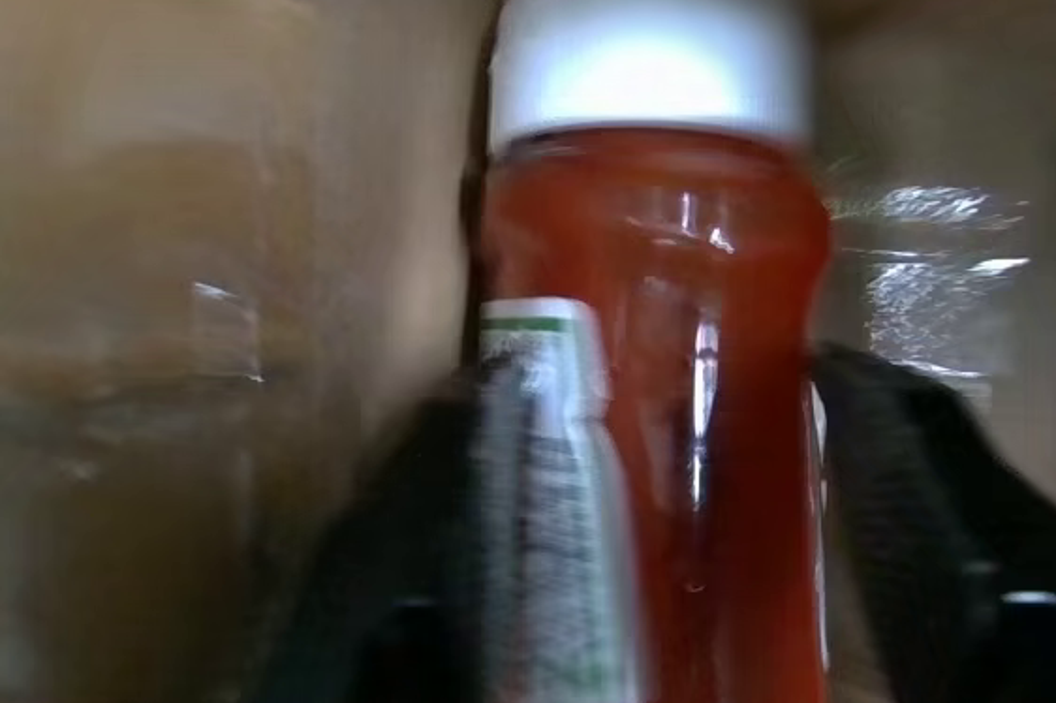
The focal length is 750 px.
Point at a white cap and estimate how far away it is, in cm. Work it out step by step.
Pixel: (649, 36)
Endpoints: (493, 48), (807, 38)
Apparent size = sqrt((807 - 493)^2 + (48 - 38)^2) = 314 px
Physical size ≈ 4.3 cm
Distance from the camera = focal length * physical size / apparent size = 750 * 4.3 / 314 = 10.3 cm
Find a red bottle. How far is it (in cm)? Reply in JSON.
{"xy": [649, 421], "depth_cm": 9.5}
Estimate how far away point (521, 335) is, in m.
0.098
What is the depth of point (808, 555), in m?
0.098
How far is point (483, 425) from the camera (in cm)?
8.0
